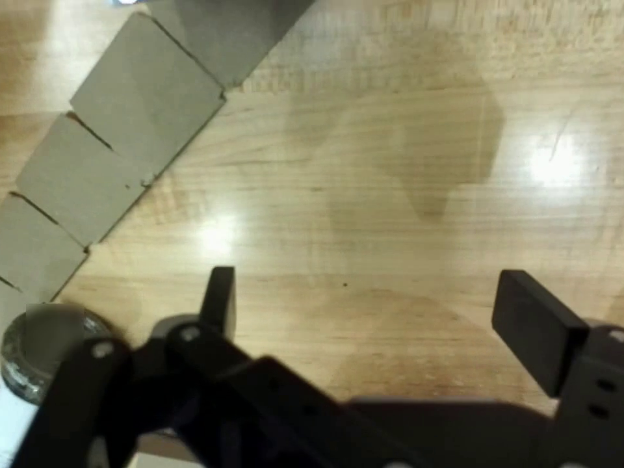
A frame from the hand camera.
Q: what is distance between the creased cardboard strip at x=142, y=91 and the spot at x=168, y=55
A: 1.8 centimeters.
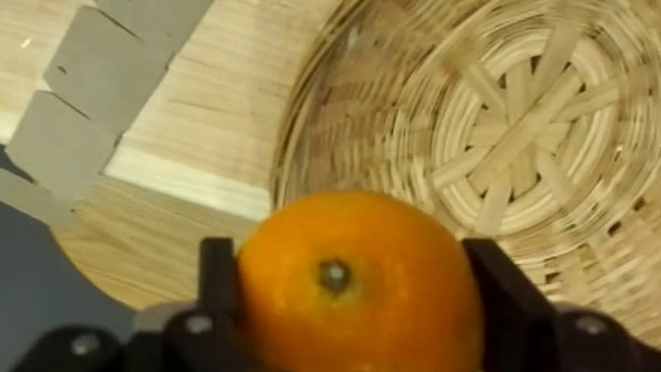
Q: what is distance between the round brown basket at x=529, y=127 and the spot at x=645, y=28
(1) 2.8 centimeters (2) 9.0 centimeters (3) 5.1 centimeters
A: 3
